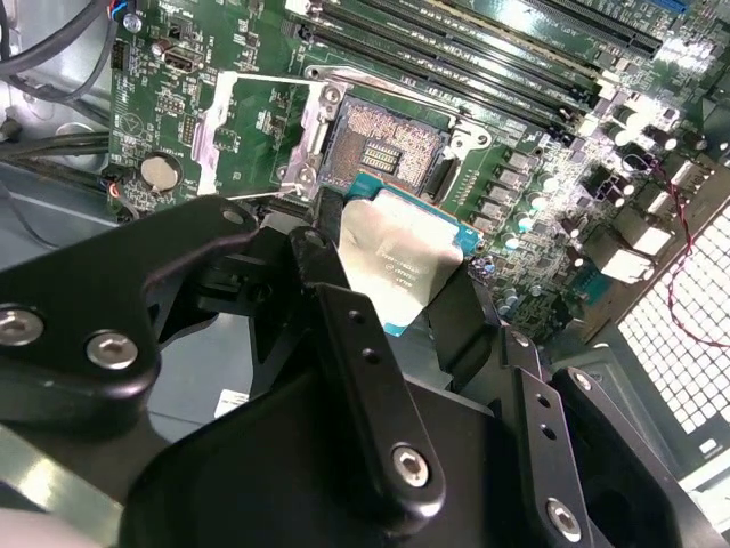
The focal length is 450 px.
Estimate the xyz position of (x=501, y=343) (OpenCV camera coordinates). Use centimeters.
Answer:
(3.6, 1.8, 11.7)

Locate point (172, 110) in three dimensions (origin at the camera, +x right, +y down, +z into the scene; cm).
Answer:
(-10.0, -8.5, 23.6)

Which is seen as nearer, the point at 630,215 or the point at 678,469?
the point at 678,469

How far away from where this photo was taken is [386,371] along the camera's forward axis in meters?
0.077

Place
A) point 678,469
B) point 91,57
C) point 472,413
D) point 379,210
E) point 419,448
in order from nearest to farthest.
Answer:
point 419,448 → point 472,413 → point 379,210 → point 678,469 → point 91,57

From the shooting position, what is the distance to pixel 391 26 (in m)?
0.209

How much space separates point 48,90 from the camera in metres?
0.246

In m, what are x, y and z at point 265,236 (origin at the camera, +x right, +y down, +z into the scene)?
(-0.025, -0.009, 0.114)

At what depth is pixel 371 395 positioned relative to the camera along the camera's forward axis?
71mm

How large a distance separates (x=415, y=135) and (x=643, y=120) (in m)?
0.117

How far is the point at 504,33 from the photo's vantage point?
0.688ft

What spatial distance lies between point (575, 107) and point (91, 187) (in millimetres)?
283

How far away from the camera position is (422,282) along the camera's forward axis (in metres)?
0.151

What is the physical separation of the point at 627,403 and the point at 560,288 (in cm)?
8.8

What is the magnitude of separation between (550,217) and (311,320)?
0.221 m

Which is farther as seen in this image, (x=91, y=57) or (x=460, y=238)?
(x=91, y=57)

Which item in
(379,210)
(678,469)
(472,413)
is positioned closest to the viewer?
(472,413)

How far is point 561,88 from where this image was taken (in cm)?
22.1

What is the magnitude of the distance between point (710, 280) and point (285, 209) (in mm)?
223

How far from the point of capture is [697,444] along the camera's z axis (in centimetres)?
20.0

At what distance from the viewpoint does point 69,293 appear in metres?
0.066

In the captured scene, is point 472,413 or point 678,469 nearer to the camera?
point 472,413

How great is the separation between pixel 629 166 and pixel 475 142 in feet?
0.291
